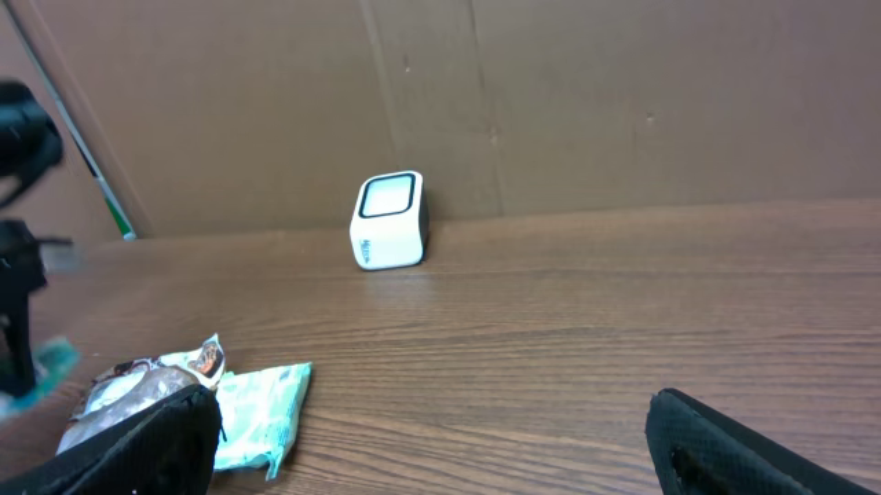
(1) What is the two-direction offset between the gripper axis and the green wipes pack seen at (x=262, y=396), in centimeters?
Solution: 13.3 to the left, then 17.2 down
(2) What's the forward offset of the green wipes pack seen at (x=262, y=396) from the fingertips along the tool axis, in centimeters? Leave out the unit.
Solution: 18.5
